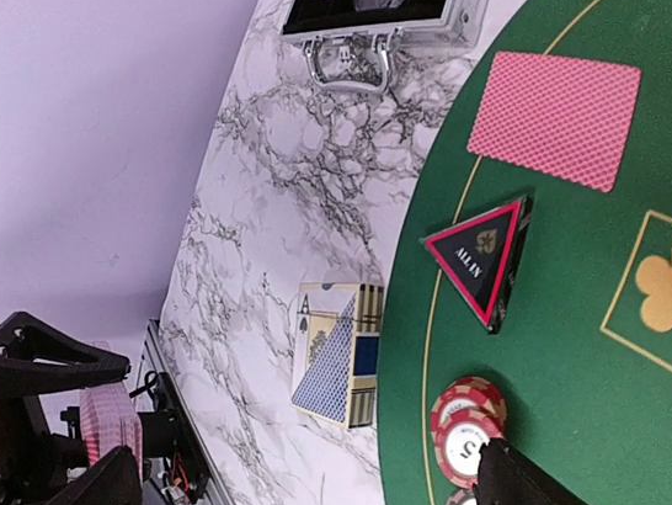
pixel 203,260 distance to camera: 49.9 centimeters.
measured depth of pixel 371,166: 29.3 centimeters.
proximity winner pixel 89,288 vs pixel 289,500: Pixel 289,500.
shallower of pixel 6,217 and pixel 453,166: Pixel 453,166.
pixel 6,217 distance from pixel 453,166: 57.1 centimeters.
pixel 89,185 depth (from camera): 51.8 centimeters.
